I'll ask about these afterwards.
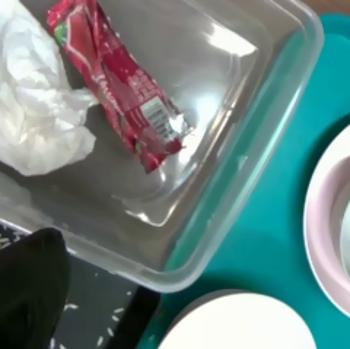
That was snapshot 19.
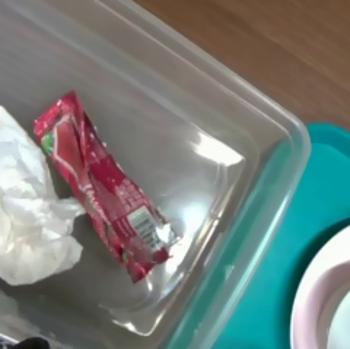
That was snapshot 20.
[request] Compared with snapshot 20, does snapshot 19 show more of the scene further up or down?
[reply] Down
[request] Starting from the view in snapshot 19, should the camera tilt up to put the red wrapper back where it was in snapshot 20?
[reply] Yes
